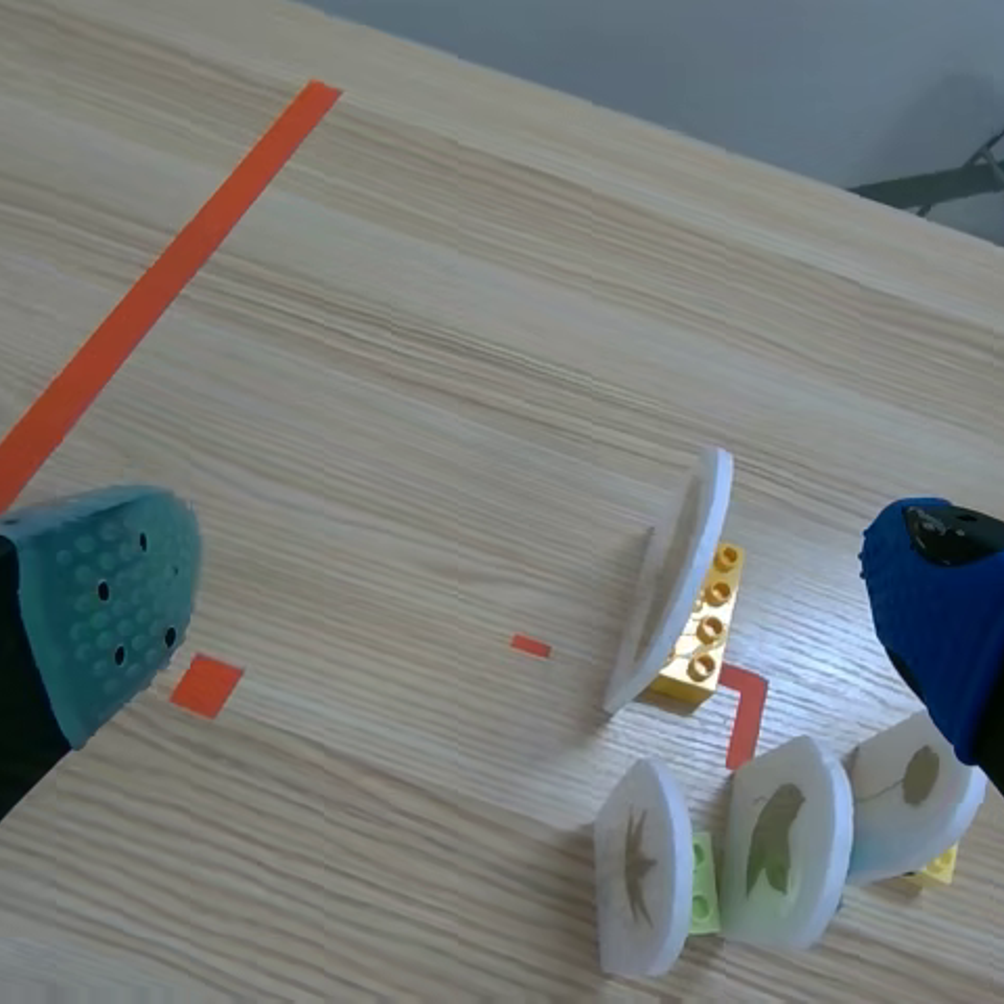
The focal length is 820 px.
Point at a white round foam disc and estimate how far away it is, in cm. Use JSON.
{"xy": [682, 544], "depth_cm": 28.0}
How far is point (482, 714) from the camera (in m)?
0.32
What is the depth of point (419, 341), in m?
0.40
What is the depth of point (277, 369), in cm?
37.4
